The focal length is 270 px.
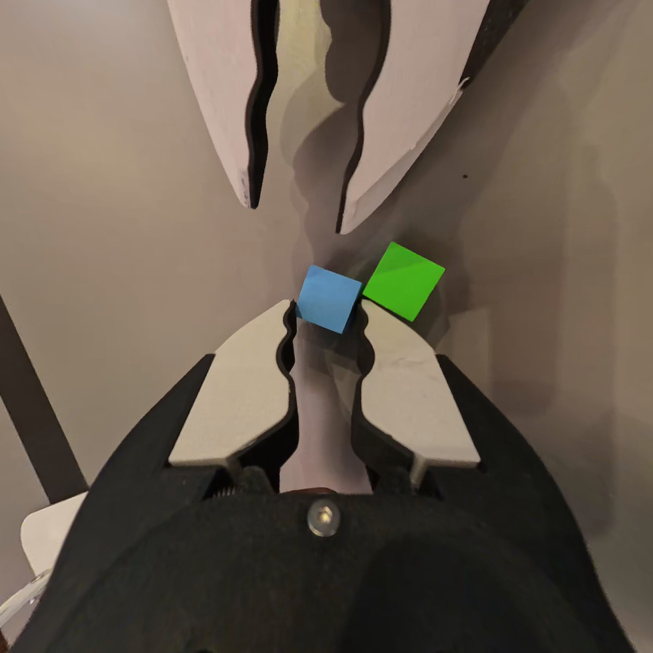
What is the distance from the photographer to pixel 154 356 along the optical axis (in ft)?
0.592

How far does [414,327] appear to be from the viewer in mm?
142

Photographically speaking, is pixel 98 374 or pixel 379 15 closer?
pixel 379 15

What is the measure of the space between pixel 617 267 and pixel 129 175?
261 mm

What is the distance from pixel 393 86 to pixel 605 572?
227mm

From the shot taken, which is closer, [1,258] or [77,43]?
[77,43]

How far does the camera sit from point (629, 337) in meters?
0.121

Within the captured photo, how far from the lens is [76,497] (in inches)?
8.13

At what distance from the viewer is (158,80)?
15.7 centimetres

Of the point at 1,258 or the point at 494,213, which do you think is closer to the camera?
the point at 494,213

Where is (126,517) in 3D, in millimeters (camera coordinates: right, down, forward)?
(-38, 36, 52)

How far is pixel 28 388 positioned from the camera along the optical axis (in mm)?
210

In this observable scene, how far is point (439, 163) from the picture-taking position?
0.130 m

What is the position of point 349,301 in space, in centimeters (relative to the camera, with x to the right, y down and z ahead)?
(1.0, -1.1, 12.3)

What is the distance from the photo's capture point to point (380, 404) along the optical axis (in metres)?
0.075

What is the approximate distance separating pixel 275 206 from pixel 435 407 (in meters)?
0.130

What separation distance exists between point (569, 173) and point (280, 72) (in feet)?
0.481

